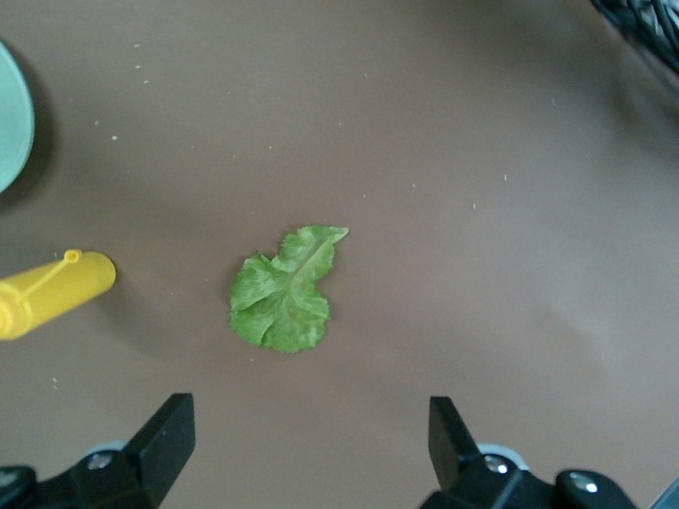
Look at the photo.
Pushing the leaf in a straight line until it touches the yellow squeeze bottle at [36, 296]: which way does the leaf travel in the camera's view, left or right?
left
If someone pokes the left side of the yellow squeeze bottle at [36, 296] from the camera's perspective, does it slide farther or closer with respect to the leaf?
closer
